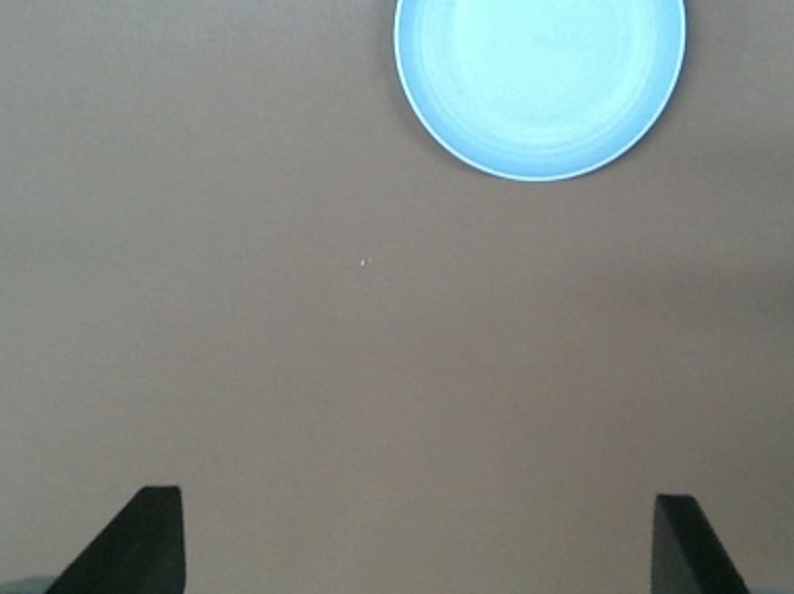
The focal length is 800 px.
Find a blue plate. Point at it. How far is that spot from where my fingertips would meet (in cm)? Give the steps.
Where the fingertips would meet: at (419, 540), depth ≈ 16.4 cm
Blue plate: at (542, 13), depth ≈ 55.8 cm
Ahead = object depth - fingertip depth = 55.8 - 16.4 = 39.4 cm
Right of the fingertips ≈ 6.1 cm
Down from the fingertips ≈ -22.0 cm
Distance = √(ahead² + right² + down²) = √(39.4² + 6.1² + (-22.0)²) = 45.5 cm
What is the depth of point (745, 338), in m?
0.611
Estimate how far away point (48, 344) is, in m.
0.653
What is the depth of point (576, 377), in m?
0.627
